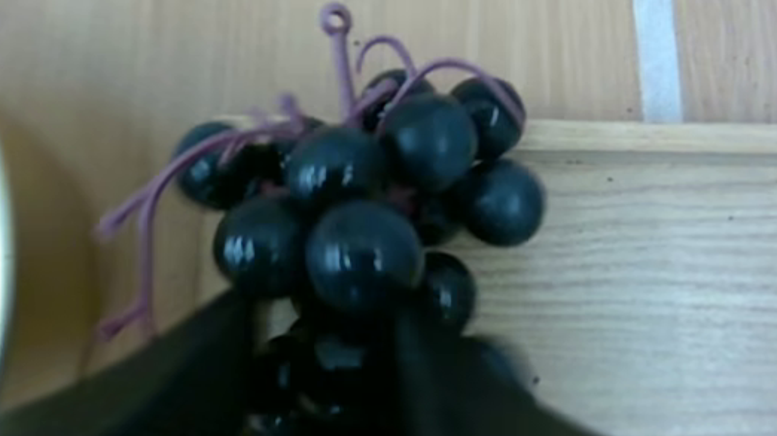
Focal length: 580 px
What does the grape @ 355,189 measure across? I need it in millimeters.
20 millimeters
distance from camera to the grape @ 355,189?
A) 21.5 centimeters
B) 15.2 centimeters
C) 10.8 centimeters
C)
